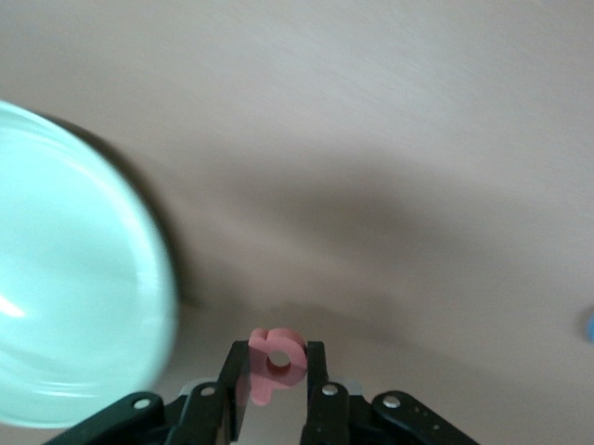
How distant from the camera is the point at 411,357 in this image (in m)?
0.212

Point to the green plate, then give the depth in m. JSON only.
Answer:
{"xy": [66, 277], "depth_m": 0.219}

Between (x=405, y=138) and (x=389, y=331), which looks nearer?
(x=405, y=138)

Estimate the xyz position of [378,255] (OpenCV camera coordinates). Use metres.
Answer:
(0.043, 0.016, 0.199)

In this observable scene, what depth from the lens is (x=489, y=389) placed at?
0.692 feet

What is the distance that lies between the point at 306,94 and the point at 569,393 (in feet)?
0.735

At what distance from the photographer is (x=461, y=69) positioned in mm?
170

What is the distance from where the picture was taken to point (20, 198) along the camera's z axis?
0.209 metres

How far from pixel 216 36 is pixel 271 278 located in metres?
0.132

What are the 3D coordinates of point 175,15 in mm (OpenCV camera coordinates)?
(-63, -107, 180)

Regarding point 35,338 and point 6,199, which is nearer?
point 6,199

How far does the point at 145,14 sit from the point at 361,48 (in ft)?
0.365

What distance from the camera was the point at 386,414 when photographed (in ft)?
0.338

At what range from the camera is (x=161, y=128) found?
196 mm

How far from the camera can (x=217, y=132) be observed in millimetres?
192

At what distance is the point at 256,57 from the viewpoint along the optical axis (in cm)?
18.0

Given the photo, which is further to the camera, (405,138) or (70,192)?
(70,192)

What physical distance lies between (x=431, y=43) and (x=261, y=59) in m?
0.082
